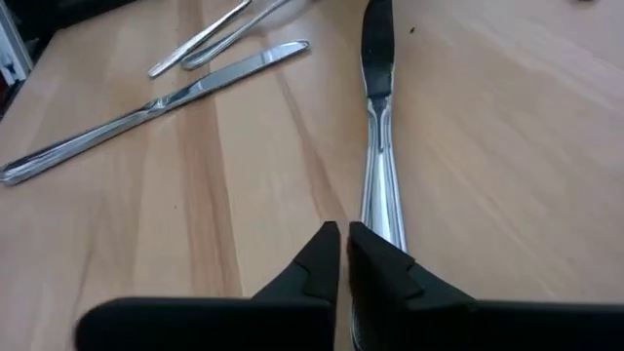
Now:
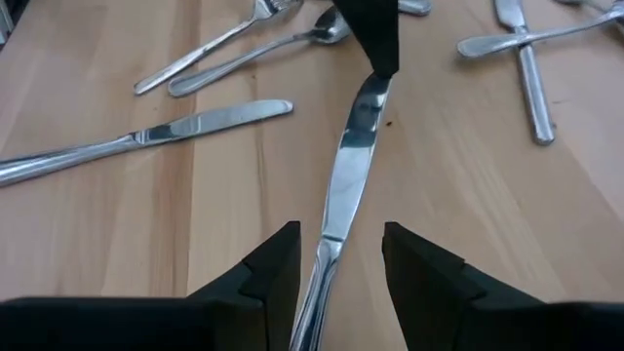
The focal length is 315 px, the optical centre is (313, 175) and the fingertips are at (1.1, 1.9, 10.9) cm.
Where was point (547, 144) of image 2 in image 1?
[591, 0]
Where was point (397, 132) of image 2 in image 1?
[422, 35]
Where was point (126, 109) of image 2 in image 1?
[143, 91]
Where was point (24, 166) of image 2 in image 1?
[49, 154]
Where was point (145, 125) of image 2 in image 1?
[164, 96]
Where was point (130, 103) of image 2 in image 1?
[146, 86]
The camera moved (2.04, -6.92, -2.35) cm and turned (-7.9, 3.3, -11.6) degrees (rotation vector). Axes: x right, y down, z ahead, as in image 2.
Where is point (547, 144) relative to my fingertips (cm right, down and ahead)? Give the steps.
Same point in image 1: (591, 0)
Lens distortion: small
With the camera's turn undone = (591, 0) rotated by (7.9, -3.3, 11.6) degrees = (613, 12)
Disparity in y = 12 - 144 = -132 px
Pixels from centre = 12 - 175 = -163 px
Depth = (focal length × move down - pixels from centre × move ahead) / disparity = (315 × (-6.92) - (-163) × (-2.35)) / (-132) = (-2179.8 - 383.05) / (-132) = -2562.85 / (-132) = 19.4 cm
Right of the camera ≈ 14.6 cm
Down from the camera ≈ -2.0 cm
From the fingertips = (right, down, depth) - fingertips = (14.6, -2.0, 19.4) - (1.1, 1.9, 10.9) = (13.5, -3.9, 8.5) cm
Between the fingers? no
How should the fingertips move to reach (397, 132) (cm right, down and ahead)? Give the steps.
Same point in image 1: (422, 35)
Lens distortion: small
With the camera's turn undone = (422, 35) rotated by (7.9, -3.3, 11.6) degrees = (440, 8)
Disparity in y = 8 - 132 = -124 px
Pixels from centre = 8 - 175 = -167 px
Depth = (focal length × move down - pixels from centre × move ahead) / disparity = (315 × (-6.92) - (-167) × (-2.35)) / (-124) = (-2179.8 - 392.45) / (-124) = -2572.25 / (-124) = 20.7 cm
Right of the camera = (x - centre x) × depth / focal length = (397 - 313) × 20.7 / 315 = 5.5 cm
Down from the camera = (y - centre y) × depth / focal length = (132 - 175) × 20.7 / 315 = -2.8 cm
From the fingertips = (right, down, depth) - fingertips = (5.5, -2.8, 20.7) - (1.1, 1.9, 10.9) = (4.4, -4.7, 9.8) cm
Between the fingers? no
